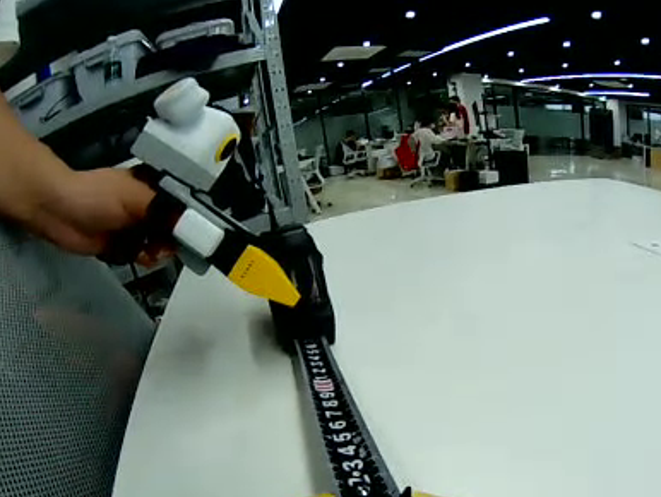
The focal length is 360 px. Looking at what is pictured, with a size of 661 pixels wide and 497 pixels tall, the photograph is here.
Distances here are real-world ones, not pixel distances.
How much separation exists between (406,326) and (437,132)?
18.400ft

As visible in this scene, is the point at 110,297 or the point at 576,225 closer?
the point at 110,297

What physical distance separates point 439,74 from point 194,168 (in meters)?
6.602

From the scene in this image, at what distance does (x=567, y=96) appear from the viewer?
5.114 m

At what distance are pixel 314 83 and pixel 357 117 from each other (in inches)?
38.21

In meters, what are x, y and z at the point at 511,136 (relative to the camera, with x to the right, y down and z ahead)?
(2.588, -1.803, 4.778)

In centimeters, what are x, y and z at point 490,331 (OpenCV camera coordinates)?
(11.6, 5.8, 24.0)

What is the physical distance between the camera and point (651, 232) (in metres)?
0.387

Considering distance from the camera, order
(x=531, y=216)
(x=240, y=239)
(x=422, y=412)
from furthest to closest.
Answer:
(x=531, y=216) > (x=240, y=239) > (x=422, y=412)

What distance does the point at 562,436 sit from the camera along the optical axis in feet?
0.443

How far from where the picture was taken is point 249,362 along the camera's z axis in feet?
0.873

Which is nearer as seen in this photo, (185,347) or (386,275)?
(185,347)

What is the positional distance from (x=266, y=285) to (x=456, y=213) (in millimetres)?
435

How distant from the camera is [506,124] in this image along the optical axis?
551.2 cm

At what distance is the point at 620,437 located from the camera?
11.9 cm

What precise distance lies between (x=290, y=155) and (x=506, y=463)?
3.472 feet

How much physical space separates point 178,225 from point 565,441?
263 millimetres

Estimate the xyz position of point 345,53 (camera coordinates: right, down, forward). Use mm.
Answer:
(131, -3125, 5188)

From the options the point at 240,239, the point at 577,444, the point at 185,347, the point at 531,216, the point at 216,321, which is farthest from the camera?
the point at 531,216

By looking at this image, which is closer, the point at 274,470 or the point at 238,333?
the point at 274,470

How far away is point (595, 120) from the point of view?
5.030 m

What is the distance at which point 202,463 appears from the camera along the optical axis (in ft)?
0.559

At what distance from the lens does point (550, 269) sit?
31.9 cm
